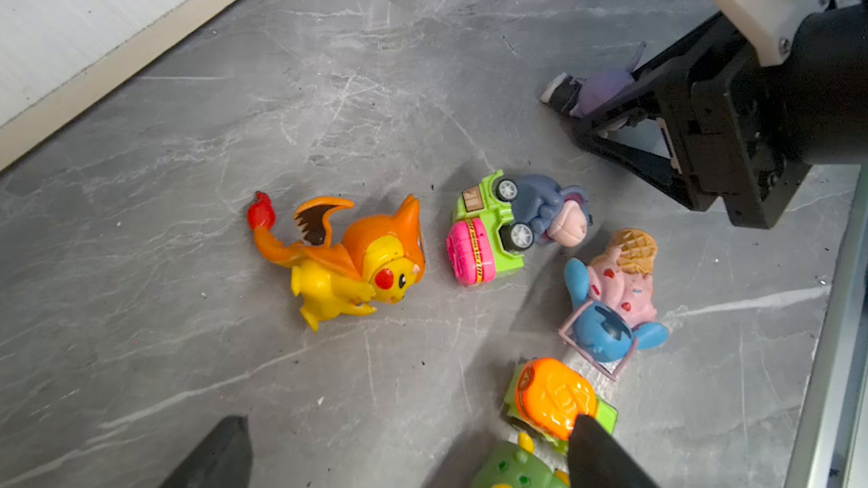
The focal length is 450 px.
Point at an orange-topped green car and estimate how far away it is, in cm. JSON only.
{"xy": [552, 394], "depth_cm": 18.1}
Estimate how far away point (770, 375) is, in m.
0.24
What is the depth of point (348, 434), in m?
0.19
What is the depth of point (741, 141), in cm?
17.0
